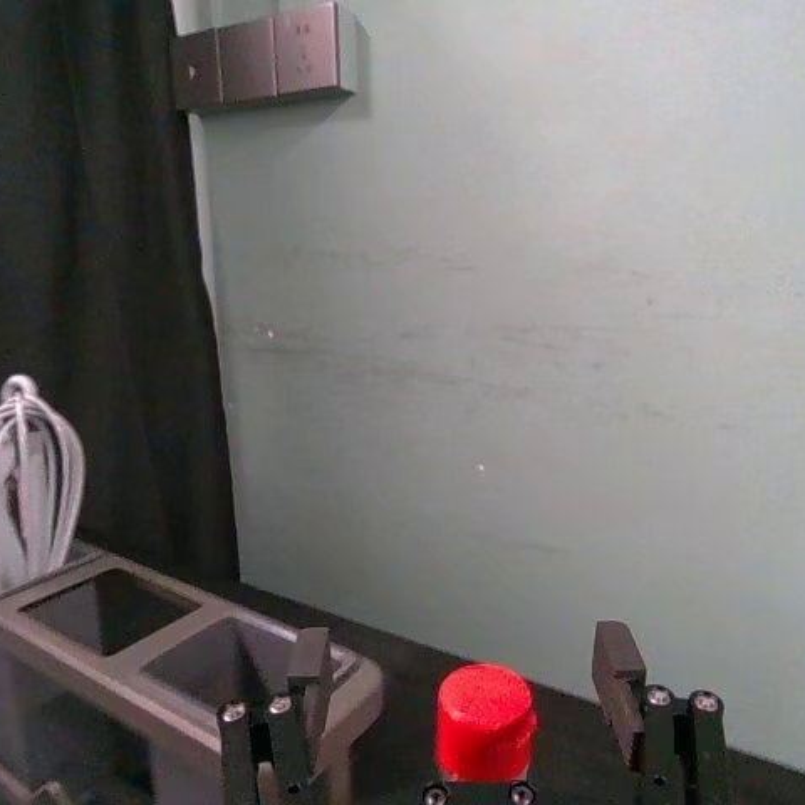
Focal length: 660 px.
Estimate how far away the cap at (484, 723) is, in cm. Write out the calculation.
Physical size ≈ 3.1 cm
Opposite edges: (436, 723), (535, 723)
Apparent size = 535 − 436 = 99 px
Distance from the camera = focal length × physical size / apparent size = 660 × 3.1 / 99 = 20.7 cm
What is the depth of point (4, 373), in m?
0.816
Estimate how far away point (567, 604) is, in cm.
78.2
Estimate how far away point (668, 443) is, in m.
0.685
